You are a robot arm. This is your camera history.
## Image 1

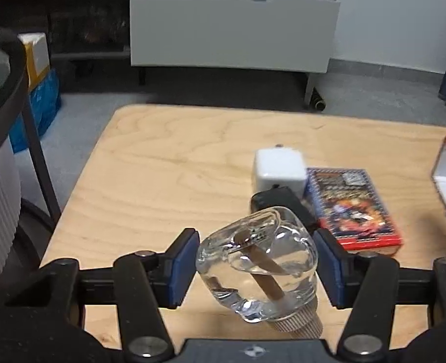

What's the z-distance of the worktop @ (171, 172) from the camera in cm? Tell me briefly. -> Close to 32.4 cm.
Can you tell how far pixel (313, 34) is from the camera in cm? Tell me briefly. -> Roughly 99.2 cm.
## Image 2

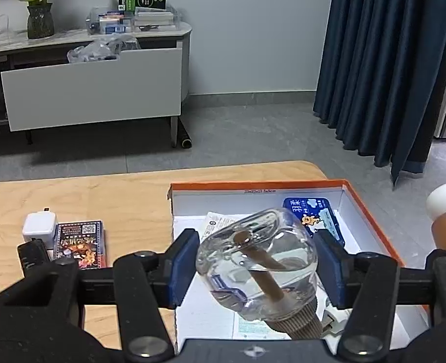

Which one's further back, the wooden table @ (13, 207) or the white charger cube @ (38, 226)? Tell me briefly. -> The wooden table sits farther back.
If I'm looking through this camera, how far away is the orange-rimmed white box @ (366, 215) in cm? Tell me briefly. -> Maybe 41.0 cm.
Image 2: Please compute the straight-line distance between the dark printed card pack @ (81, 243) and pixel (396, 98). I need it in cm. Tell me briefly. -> It comes to 120.6 cm.
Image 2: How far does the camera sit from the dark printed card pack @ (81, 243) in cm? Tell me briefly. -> Roughly 38.5 cm.
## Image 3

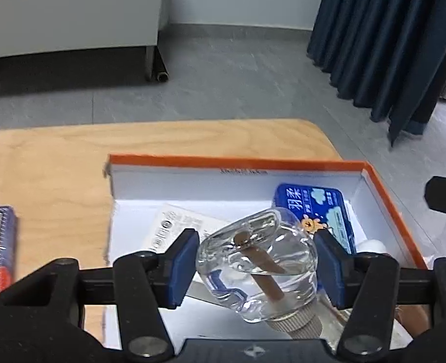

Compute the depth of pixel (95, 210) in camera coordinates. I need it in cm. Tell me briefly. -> I'd say 29.9 cm.
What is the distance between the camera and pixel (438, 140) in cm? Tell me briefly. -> I'd say 122.0 cm.
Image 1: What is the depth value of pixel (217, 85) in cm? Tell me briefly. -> 136.7 cm from the camera.
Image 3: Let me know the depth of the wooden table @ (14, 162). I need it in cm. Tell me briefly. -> Somewhere near 32.4 cm.
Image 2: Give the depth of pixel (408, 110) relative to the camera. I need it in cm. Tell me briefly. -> I'd estimate 114.3 cm.
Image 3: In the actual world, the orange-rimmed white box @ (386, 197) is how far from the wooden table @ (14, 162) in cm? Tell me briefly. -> Looks like 35.3 cm.
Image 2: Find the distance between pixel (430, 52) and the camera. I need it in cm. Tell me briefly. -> The camera is 99.7 cm from pixel (430, 52).
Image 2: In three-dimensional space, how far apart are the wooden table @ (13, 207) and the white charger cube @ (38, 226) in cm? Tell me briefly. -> ~10.7 cm
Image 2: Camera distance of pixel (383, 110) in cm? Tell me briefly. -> Maybe 131.9 cm.
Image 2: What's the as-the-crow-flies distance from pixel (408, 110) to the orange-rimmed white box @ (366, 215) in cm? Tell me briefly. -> They're about 92.1 cm apart.
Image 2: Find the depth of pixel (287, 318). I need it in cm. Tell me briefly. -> It's 14.4 cm away.
